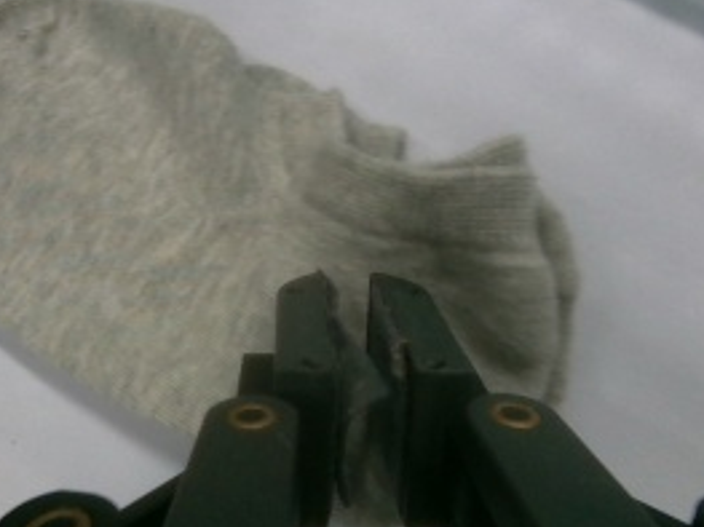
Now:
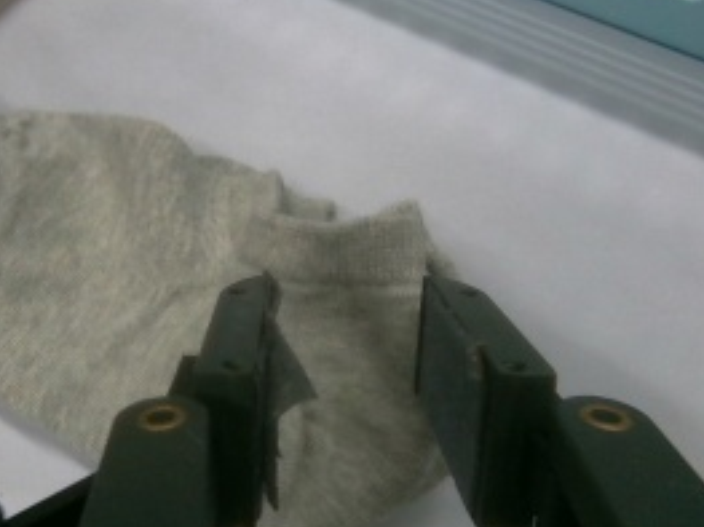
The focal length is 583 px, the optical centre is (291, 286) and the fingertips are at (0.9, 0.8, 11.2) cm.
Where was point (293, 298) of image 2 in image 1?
[367, 251]
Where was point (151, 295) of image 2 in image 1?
[195, 226]
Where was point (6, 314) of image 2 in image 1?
[16, 231]
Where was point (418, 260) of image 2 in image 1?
[531, 223]
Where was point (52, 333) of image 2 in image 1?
[72, 256]
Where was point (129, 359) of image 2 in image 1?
[171, 301]
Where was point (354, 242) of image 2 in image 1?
[454, 197]
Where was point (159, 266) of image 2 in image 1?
[206, 193]
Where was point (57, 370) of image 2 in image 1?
[82, 304]
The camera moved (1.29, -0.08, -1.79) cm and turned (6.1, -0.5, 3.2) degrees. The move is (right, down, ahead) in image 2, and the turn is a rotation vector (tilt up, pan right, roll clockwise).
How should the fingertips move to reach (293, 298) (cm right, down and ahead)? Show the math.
In image 1: (367, 251)
Lens distortion: small
With the camera's turn undone = (367, 251) rotated by (-6.1, 0.5, -3.2) degrees = (372, 309)
Shift in x = 372 − 293 = 79 px
Pixels from centre = 372 − 291 = 81 px
Depth = (focal length × move right − pixels from centre × move ahead) / shift = (583 × 1.29 − 81 × (-1.79)) / 79 = (752.07 − (-144.99)) / 79 = 897.06 / 79 = 11.4 cm
Right of the camera = (x − centre x) × depth / focal length = (293 − 291) × 11.4 / 583 = 0.0 cm
Down from the camera = (y − centre y) × depth / focal length = (298 − 286) × 11.4 / 583 = 0.2 cm
From the fingertips = (right, down, depth) − fingertips = (0.0, 0.2, 11.4) − (0.9, 0.8, 11.2) = (-0.9, -0.6, 0.2) cm
Between the fingers? yes
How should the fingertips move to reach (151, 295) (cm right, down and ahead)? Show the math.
In image 1: (195, 226)
Lens distortion: small
With the camera's turn undone = (195, 226) rotated by (-6.1, 0.5, -3.2) degrees = (199, 294)
Shift in x = 199 − 151 = 48 px
Pixels from centre = 199 − 291 = -92 px
Depth = (focal length × move right − pixels from centre × move ahead) / shift = (583 × 1.29 − (-92) × (-1.79)) / 48 = (752.07 − 164.68) / 48 = 587.39 / 48 = 12.2 cm
Right of the camera = (x − centre x) × depth / focal length = (151 − 291) × 12.2 / 583 = -2.9 cm
Down from the camera = (y − centre y) × depth / focal length = (295 − 286) × 12.2 / 583 = 0.2 cm
From the fingertips = (right, down, depth) − fingertips = (-2.9, 0.2, 12.2) − (0.9, 0.8, 11.2) = (-3.8, -0.6, 1.0) cm
Between the fingers? maybe
